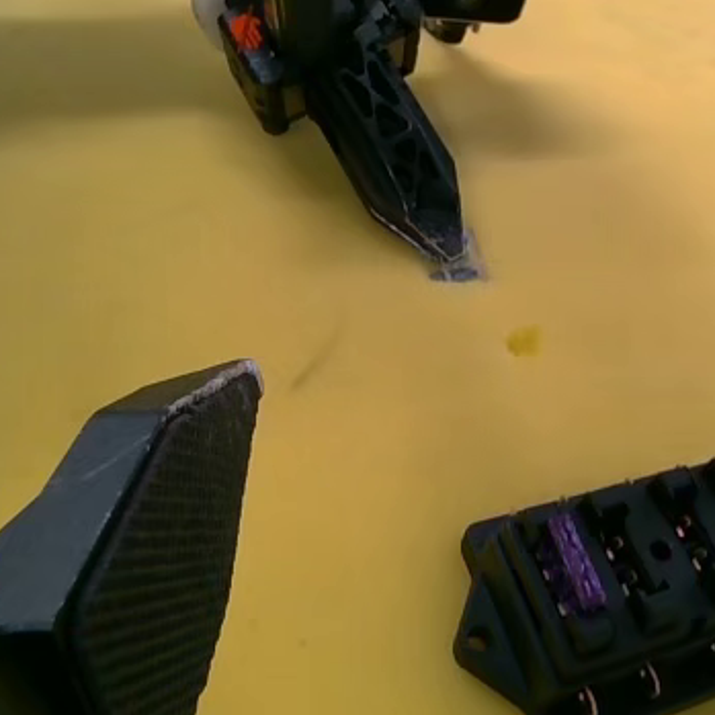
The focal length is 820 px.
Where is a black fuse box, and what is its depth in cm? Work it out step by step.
Position in the image: (627, 601)
Edge pixels: (594, 492), (668, 714)
Apparent span = √((668 − 594)² + (714 − 492)²) = 234 px
Actual span ≈ 4.9 cm
Distance from the camera = focal length × actual span ÷ apparent span = 820 × 4.9 ÷ 234 = 17.2 cm
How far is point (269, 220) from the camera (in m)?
0.260
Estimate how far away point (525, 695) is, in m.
0.168
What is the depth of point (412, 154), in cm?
25.9
